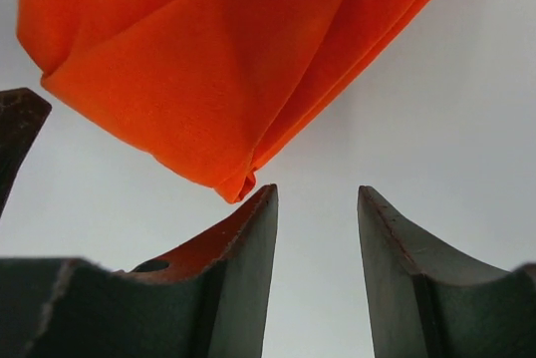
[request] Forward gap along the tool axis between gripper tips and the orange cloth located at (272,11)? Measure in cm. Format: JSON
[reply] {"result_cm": 4.7}
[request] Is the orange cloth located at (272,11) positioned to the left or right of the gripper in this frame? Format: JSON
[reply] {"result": "left"}
